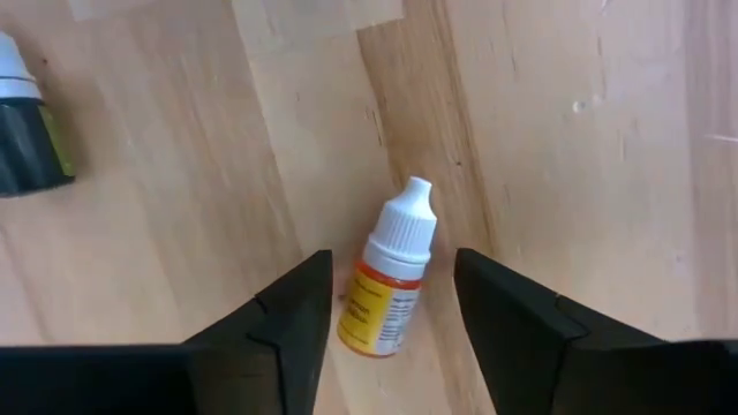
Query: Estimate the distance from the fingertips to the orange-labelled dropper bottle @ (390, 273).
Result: 0.013 m
